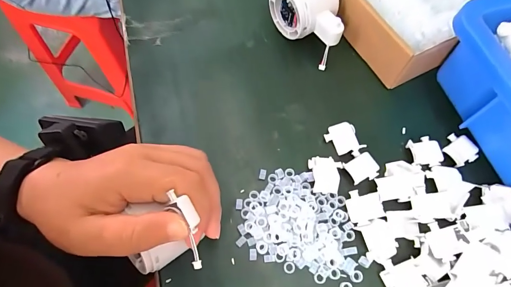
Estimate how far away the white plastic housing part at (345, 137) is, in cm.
29.3
